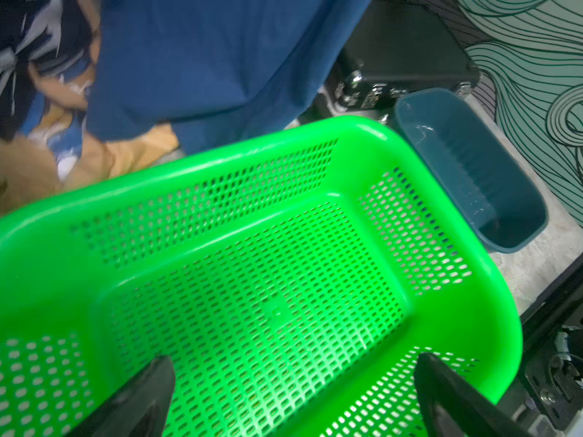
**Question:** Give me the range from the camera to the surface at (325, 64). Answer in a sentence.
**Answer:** It's about 18.6 centimetres away.

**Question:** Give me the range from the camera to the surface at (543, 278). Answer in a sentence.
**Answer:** It's about 38.1 centimetres away.

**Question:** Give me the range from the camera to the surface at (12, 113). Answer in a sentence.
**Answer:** It's about 21.2 centimetres away.

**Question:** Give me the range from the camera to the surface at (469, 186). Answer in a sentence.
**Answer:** It's about 41.0 centimetres away.

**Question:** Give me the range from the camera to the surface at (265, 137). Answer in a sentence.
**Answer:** It's about 22.2 centimetres away.

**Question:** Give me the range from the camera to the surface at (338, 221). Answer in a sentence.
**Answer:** It's about 32.0 centimetres away.

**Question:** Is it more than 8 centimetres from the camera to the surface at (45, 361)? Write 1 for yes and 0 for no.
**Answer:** 1

